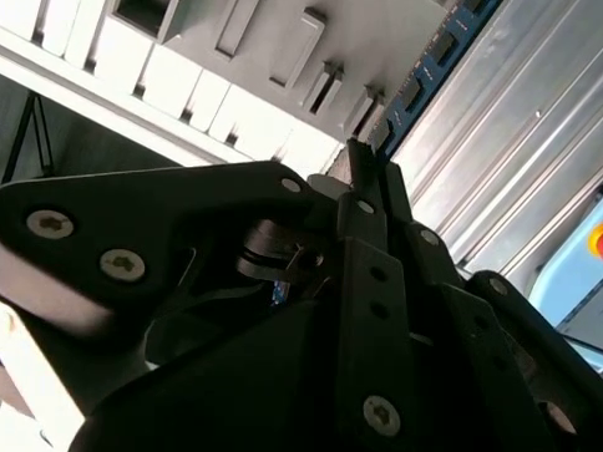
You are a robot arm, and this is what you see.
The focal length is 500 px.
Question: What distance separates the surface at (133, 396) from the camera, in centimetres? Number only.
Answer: 6.3

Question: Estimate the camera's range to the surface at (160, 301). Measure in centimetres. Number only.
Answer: 7.7

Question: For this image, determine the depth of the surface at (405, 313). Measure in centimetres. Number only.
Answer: 9.1

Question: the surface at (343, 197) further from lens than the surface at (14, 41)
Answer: No.

